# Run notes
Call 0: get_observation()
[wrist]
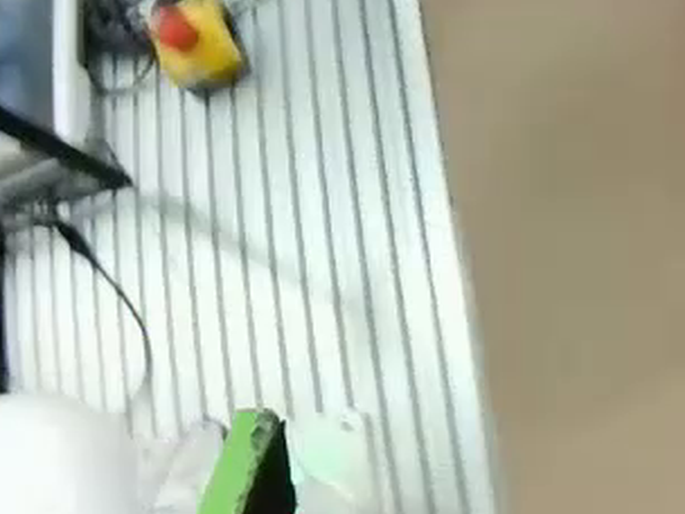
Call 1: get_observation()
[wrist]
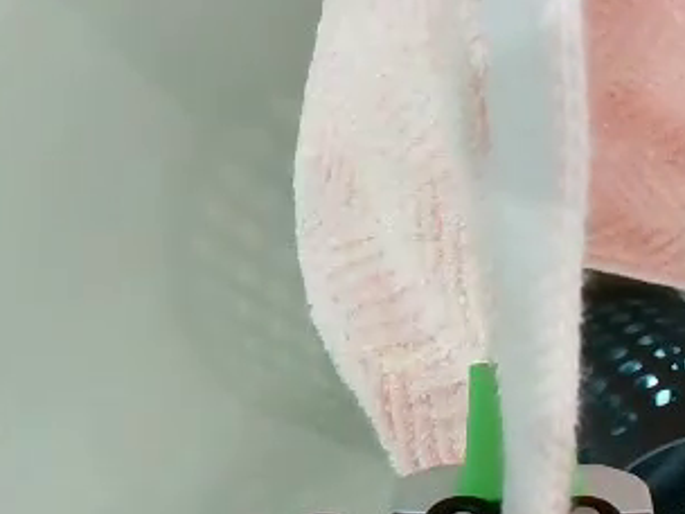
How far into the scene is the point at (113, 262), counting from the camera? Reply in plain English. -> Its depth is about 18.9 inches.
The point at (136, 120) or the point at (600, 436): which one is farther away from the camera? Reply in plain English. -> The point at (136, 120), I'd say.
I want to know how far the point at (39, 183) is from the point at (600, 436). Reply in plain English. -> About 13.4 inches.
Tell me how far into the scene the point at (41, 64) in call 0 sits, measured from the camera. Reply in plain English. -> Estimated at 35.7 inches.
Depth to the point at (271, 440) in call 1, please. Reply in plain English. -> The point at (271, 440) in call 1 sits about 20.9 inches away.
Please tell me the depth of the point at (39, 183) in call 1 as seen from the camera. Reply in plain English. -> The camera is 18.1 inches from the point at (39, 183) in call 1.
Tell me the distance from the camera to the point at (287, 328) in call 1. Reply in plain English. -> It's about 19.9 inches away.
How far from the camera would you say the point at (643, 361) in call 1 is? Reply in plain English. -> Approximately 15.1 inches.
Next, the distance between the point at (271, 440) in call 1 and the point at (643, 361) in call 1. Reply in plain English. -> Just about 10.0 inches.
